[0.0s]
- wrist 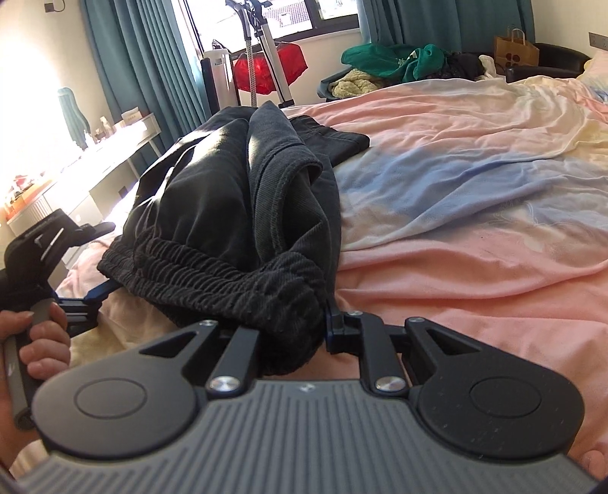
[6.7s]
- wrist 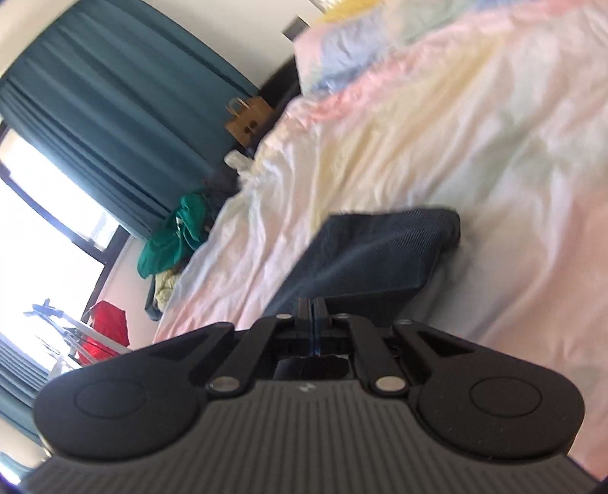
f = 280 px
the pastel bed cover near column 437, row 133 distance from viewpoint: 11.6 inches
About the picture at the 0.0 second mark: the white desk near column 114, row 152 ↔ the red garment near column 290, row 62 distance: 42.0 inches
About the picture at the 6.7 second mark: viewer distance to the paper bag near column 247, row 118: 60.2 inches
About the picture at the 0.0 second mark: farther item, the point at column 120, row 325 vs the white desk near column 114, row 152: the white desk near column 114, row 152
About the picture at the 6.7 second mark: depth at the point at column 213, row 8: 49.3 inches
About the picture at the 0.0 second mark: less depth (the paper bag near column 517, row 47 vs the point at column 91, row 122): the paper bag near column 517, row 47
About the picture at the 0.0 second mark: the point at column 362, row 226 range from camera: 11.6 inches
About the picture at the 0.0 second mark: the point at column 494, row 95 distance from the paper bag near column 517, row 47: 47.4 inches
